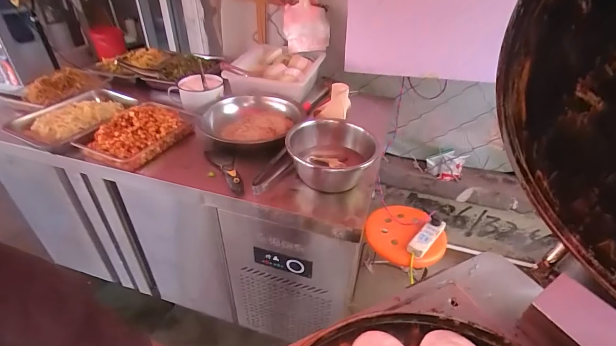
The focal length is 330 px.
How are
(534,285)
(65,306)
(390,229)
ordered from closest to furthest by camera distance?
(65,306) < (534,285) < (390,229)

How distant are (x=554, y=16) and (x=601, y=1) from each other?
0.140ft

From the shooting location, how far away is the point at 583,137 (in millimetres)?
405

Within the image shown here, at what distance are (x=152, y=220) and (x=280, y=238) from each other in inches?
15.28

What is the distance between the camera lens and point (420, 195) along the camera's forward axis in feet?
5.076

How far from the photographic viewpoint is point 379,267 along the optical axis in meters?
1.576

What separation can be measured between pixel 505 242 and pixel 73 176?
1726 millimetres

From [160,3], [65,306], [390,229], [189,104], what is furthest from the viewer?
[160,3]

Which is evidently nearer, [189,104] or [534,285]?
[534,285]

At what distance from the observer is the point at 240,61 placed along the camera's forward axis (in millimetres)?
1383

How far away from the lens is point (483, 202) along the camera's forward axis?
1.433 meters

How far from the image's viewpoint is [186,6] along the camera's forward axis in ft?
7.141

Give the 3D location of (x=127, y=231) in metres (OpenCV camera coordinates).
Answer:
(-0.551, 0.177, 1.015)

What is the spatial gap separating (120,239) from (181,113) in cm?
44.1

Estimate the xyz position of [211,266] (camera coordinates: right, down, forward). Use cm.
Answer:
(-28.8, 27.8, 99.2)

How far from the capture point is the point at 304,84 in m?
1.064

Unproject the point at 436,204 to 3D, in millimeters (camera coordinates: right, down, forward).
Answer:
(597, 148, 1554)

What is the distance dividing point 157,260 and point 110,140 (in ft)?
1.358

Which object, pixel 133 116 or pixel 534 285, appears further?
pixel 133 116

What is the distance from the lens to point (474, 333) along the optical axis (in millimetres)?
578

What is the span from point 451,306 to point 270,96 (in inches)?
29.46

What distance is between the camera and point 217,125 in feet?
3.221
